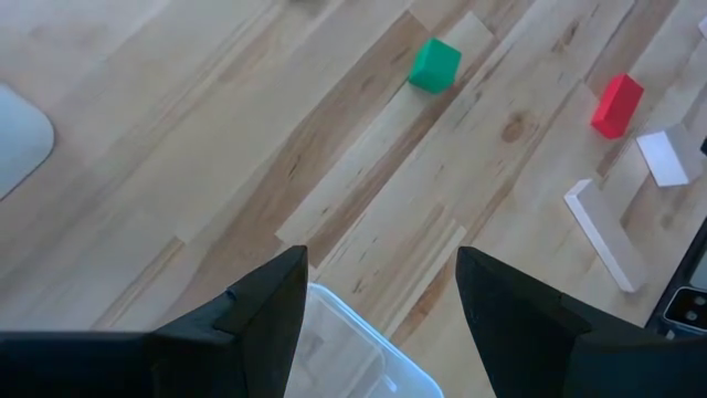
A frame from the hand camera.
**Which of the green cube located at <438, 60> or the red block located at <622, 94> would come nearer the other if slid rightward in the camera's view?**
the green cube

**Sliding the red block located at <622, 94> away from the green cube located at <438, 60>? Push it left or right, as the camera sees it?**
right

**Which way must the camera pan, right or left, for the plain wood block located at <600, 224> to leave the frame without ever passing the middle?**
left

